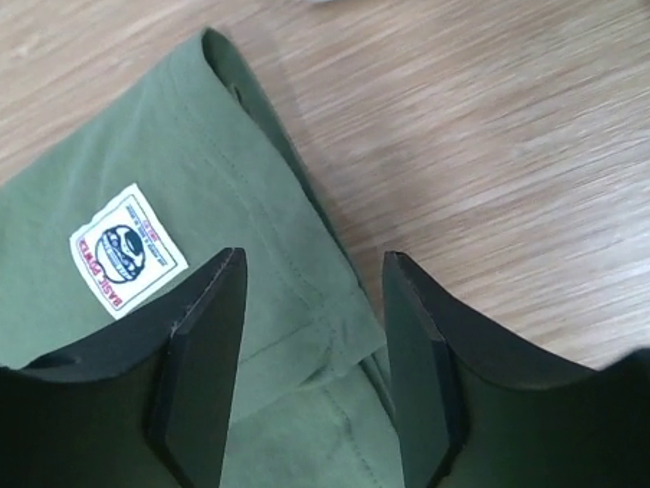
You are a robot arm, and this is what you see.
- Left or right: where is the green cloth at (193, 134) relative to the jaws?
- The green cloth at (193, 134)? left.
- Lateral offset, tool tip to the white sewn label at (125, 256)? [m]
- Around 0.073 metres left.
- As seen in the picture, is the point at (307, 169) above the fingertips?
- Yes.
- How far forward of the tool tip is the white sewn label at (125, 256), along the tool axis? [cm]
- Approx. 4.0 centimetres.
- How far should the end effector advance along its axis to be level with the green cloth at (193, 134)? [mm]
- Roughly 70 millimetres ahead of the tips.
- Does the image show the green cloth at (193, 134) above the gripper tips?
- Yes.
